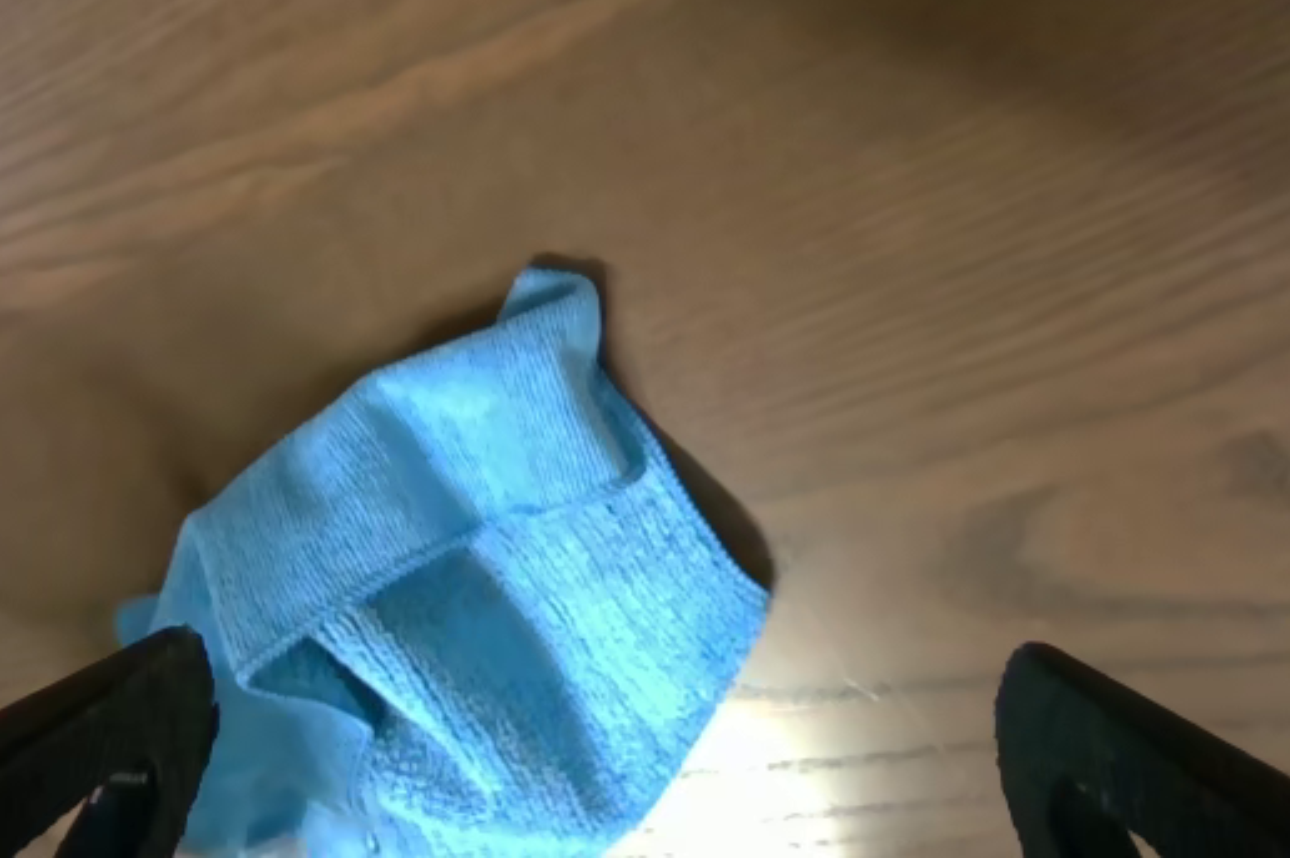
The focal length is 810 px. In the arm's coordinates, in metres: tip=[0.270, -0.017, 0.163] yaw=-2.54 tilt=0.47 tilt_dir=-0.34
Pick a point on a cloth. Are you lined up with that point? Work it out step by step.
Cloth: at (460, 587)
Where the gripper would land: (754, 487)
Error right in the image ~ -0.095 m
Error up in the image ~ -0.036 m
Image right, in the arm's axes = (cos(yaw), sin(yaw)) = (cos(-2.54), sin(-2.54)) = (-0.824, -0.566)
Image up, in the arm's axes = (-sin(yaw), cos(yaw)) = (0.566, -0.824)
Move = error right * image right + error up * image up = -0.095 * (-0.824, -0.566) + (-0.036) * (0.566, -0.824) = (0.058, 0.083) m
Goal = tip + move = (0.270, -0.017) + (0.058, 0.083) = (0.328, 0.066) m
Length of the move = sqrt(0.058**2 + 0.083**2) = 0.101 m
Lined up (within 0.02 m)? 0.101 >= 0.02, so no
